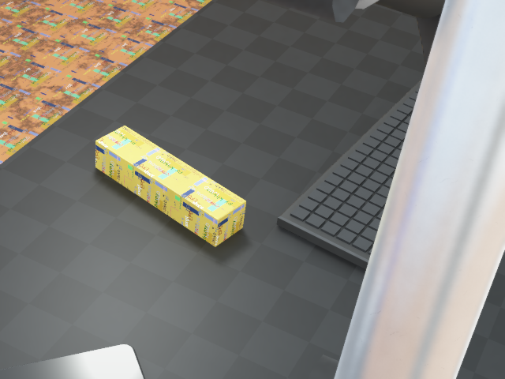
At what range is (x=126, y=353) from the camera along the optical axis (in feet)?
2.67

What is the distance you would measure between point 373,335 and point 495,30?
0.638ft

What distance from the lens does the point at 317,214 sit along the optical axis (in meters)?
0.98

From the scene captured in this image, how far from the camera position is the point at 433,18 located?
0.63 m

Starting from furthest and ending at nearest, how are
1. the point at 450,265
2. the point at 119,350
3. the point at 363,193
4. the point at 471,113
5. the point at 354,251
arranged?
1. the point at 363,193
2. the point at 354,251
3. the point at 119,350
4. the point at 450,265
5. the point at 471,113

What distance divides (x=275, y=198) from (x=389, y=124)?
0.20m

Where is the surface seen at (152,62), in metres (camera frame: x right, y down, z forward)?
(-0.133, -0.169, 1.216)

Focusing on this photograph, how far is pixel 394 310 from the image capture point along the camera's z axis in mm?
516

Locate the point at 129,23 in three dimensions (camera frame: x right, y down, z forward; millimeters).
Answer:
(-431, -583, 3202)

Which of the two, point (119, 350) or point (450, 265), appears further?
point (119, 350)

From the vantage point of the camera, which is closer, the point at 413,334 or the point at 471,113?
the point at 471,113

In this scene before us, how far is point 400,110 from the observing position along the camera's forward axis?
3.802ft

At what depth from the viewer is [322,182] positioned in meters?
1.02

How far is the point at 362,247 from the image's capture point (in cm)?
94.6

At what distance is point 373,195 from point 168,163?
232 mm

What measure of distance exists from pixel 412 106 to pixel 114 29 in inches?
84.59

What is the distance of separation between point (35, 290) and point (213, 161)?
280 mm

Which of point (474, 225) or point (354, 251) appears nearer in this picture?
point (474, 225)

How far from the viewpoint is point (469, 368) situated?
0.85 m

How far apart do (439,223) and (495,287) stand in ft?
1.62

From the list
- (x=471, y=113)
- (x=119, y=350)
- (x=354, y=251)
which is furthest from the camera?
(x=354, y=251)

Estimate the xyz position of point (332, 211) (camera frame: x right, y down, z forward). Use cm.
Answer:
(8.7, 2.3, 98.7)

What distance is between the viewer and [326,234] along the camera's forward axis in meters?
0.96
